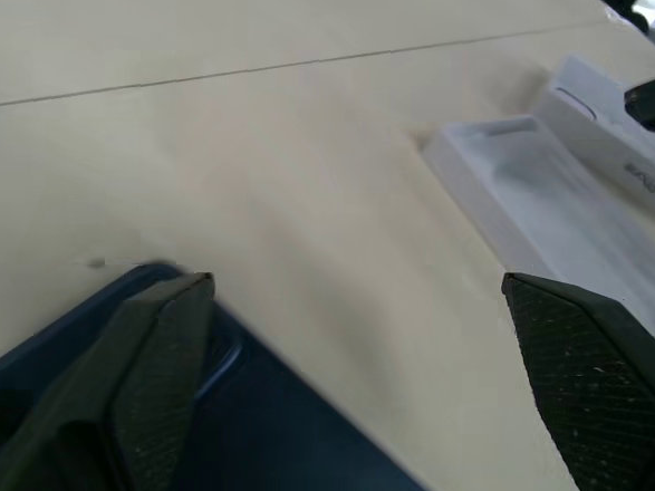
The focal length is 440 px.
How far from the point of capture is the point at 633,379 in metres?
0.06

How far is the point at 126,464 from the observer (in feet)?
0.19

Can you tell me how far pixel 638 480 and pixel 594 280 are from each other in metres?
0.21

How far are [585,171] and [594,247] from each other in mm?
62

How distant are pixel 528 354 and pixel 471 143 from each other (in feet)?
0.64

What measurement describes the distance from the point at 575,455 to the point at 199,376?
0.228 ft

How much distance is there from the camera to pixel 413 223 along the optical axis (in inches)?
8.59

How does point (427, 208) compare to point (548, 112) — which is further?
point (548, 112)

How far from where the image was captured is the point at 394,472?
0.441 ft

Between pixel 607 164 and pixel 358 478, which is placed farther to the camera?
pixel 607 164

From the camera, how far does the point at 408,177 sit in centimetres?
23.7

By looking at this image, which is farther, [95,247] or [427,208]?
[427,208]

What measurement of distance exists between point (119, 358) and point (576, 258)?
0.815ft

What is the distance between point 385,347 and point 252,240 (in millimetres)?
66

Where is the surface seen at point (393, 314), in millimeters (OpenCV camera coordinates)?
(27, 28, 179)

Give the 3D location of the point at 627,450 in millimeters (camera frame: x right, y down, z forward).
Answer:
(42, 29, 62)

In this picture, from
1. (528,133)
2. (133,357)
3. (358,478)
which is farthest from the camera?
(528,133)

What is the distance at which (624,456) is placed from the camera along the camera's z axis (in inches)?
2.47

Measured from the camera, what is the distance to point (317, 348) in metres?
0.16

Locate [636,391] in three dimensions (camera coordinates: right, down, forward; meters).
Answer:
(0.043, 0.020, 0.061)

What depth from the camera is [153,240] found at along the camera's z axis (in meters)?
0.16

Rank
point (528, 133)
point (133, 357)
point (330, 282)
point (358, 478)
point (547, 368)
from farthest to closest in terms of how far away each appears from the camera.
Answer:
point (528, 133) > point (330, 282) > point (358, 478) > point (547, 368) > point (133, 357)

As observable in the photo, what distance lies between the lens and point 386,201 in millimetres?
220
